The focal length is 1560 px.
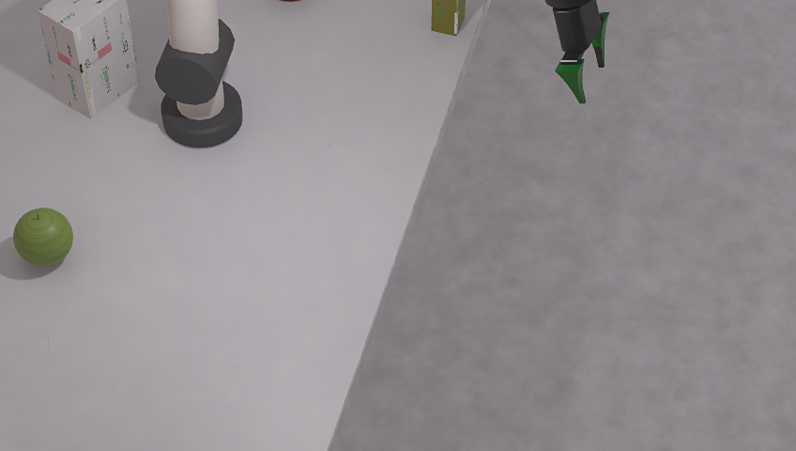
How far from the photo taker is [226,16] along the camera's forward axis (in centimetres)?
236.3

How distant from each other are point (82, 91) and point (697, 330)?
135.7 centimetres

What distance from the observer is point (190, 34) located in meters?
2.047

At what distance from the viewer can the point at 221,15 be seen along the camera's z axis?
2364mm

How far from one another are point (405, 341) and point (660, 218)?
0.608 metres

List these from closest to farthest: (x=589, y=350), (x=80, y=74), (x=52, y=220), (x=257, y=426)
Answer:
(x=257, y=426) < (x=52, y=220) < (x=80, y=74) < (x=589, y=350)

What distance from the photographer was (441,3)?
2.296 m

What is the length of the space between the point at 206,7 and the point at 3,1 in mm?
510

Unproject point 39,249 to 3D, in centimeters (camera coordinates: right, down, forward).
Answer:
(-45.8, 3.1, 199.3)

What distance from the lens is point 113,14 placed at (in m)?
2.144

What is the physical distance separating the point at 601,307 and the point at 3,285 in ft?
4.454

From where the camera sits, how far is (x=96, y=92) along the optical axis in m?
2.198

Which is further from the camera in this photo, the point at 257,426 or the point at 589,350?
the point at 589,350

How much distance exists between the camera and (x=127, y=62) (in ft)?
7.290

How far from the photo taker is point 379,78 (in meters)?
2.275

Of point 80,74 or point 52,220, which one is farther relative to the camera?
point 80,74

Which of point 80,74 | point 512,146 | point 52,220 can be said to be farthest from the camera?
point 512,146

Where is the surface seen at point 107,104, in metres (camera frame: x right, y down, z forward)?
(-0.416, -0.173, 2.233)

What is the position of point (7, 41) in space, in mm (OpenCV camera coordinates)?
(-583, -273, 2324)

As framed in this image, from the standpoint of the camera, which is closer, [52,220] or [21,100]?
[52,220]

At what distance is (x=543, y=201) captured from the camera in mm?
3208

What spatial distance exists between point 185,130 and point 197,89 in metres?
0.079

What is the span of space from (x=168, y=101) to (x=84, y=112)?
0.125m
